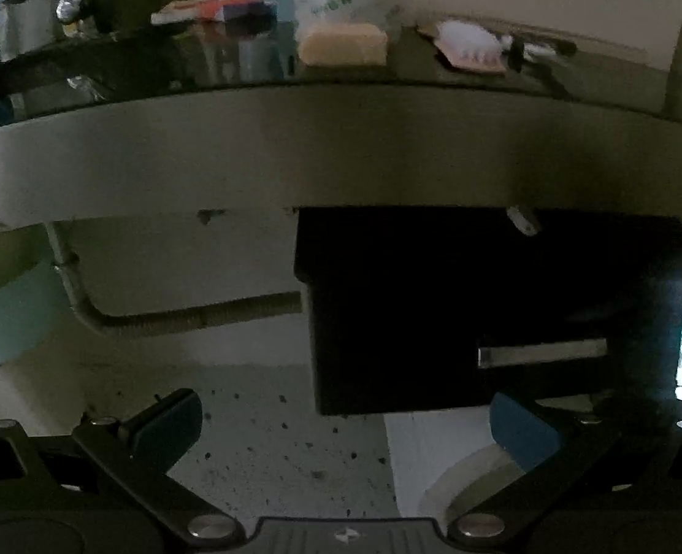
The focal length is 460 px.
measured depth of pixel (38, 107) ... 225 mm
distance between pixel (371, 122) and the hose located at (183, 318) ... 557 mm
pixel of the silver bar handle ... (542, 352)
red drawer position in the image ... not found
